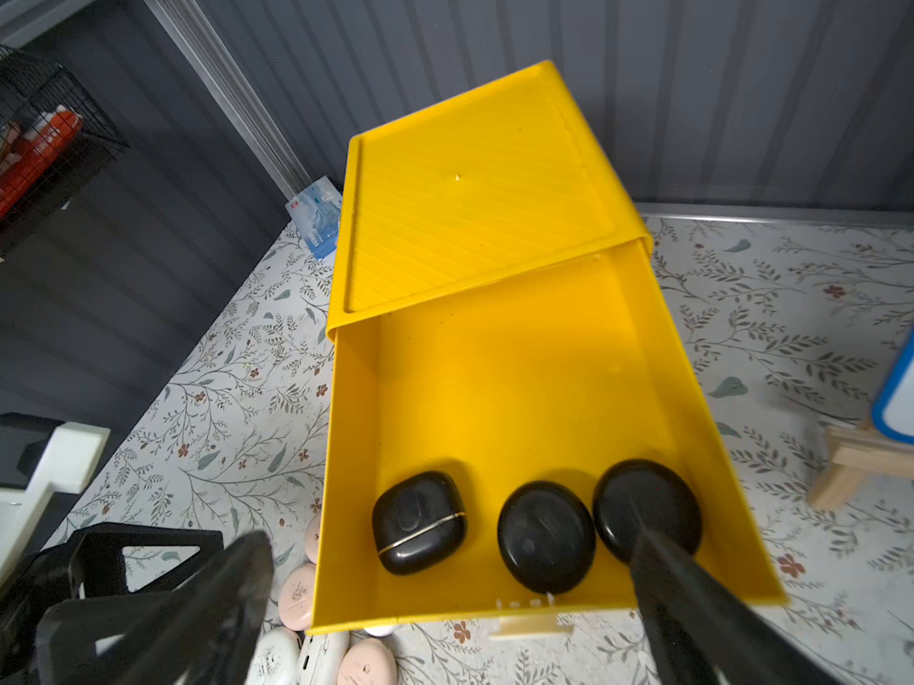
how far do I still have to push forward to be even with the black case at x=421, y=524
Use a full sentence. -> Looking down the gripper's axis, the fingertips are behind the black case at x=421, y=524 by 80 mm.
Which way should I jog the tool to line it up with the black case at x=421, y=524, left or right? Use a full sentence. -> Aligning the TCP with the black case at x=421, y=524 requires a shift to the left.
